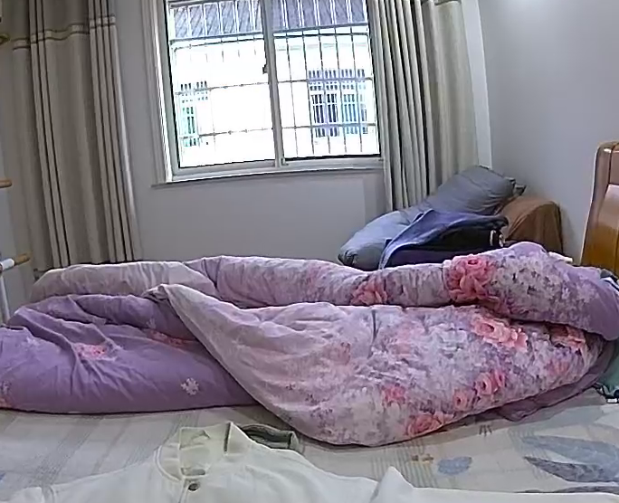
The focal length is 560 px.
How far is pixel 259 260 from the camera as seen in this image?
5.518ft

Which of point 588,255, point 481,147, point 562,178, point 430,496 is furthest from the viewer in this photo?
point 481,147

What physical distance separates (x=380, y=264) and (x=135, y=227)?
1.667 metres

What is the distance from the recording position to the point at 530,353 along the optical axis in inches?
39.93

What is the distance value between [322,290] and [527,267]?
543 mm

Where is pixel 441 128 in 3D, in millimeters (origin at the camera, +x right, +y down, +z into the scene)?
(801, -773, 3315)

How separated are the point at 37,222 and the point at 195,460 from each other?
9.725 feet

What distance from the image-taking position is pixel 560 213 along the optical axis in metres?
2.461

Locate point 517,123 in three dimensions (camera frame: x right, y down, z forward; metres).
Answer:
(1.159, -0.764, 2.952)

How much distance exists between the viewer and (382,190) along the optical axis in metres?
3.442

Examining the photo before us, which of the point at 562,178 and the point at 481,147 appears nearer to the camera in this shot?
the point at 562,178

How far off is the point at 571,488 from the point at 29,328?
135.4 cm

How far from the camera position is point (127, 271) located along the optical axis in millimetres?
1636

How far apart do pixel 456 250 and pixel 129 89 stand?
87.20 inches

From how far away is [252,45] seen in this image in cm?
346.1

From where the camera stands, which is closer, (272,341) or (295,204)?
(272,341)

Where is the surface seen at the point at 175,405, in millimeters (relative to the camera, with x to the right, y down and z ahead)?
(-274, 311, 1086)

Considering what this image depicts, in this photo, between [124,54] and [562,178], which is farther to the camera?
[124,54]

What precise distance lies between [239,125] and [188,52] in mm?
606

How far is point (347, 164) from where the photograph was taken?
11.311 ft

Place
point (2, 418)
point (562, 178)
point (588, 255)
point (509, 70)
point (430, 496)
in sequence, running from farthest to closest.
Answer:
1. point (509, 70)
2. point (562, 178)
3. point (588, 255)
4. point (2, 418)
5. point (430, 496)

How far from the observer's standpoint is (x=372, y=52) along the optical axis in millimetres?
3399

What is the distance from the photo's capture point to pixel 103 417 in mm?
1067
